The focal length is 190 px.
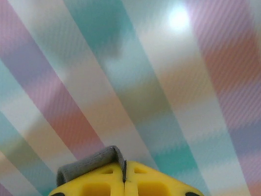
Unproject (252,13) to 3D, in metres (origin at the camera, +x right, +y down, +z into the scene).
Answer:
(0.194, -0.135, 0.316)

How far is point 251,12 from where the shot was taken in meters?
0.316

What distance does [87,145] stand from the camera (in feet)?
1.475

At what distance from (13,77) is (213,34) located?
38.9 cm

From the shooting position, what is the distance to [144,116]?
0.408 m

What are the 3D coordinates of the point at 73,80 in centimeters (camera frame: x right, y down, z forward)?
(-11.4, -3.5, 38.0)

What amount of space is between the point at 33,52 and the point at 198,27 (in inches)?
11.98

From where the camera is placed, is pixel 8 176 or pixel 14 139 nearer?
pixel 14 139

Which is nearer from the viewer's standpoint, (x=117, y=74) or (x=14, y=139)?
(x=117, y=74)

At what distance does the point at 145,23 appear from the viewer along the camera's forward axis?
1.077 ft

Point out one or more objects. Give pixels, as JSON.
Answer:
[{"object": "folded grey hem", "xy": [88, 166]}]

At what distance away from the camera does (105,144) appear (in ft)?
1.461

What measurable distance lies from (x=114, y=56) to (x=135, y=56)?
0.127ft

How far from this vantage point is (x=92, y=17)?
32.8 centimetres

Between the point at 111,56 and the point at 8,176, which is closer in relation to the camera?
the point at 111,56

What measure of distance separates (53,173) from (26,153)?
0.285 ft

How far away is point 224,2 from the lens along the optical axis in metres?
0.310

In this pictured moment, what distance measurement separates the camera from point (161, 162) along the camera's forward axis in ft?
1.505
